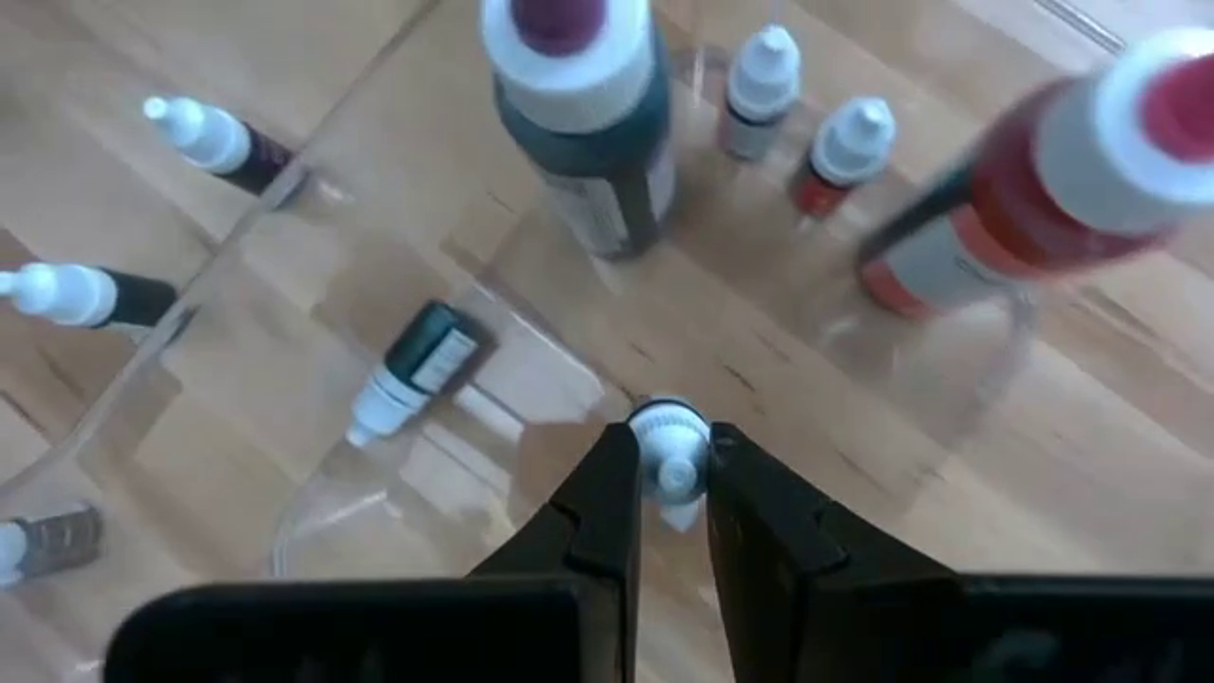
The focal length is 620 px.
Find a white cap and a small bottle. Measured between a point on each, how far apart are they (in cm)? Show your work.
White cap: pixel (65, 293), depth ~ 17.1 cm
Small bottle: pixel (765, 69), depth ~ 15.5 cm
Offset across the image ~ 19.9 cm
Depth offset = 17.1 - 15.5 = 1.6 cm
Straight-line distance = sqrt(offset across the image**2 + depth offset**2) = sqrt(19.9**2 + 1.6**2) = 20.0 cm
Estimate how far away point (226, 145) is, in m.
0.18
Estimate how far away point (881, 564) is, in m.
0.06
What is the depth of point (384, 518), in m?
0.20
